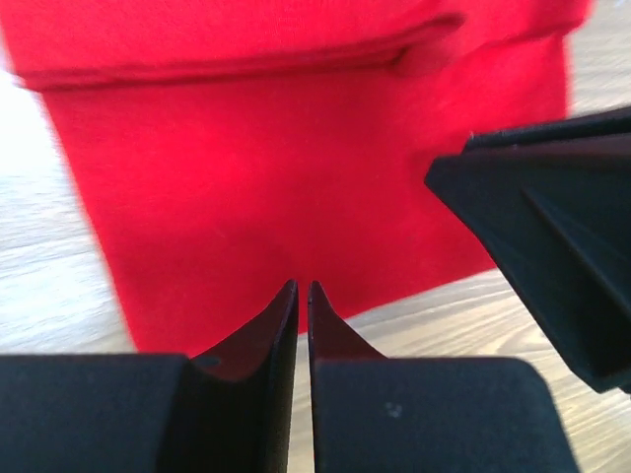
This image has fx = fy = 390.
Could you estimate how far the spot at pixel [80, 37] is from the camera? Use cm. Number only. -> 12.0
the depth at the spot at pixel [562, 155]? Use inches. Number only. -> 3.6
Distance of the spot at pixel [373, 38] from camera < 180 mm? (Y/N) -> Y
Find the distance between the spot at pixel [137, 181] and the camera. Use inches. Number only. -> 5.7
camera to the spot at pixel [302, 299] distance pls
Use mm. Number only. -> 123
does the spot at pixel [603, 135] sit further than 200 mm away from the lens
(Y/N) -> N
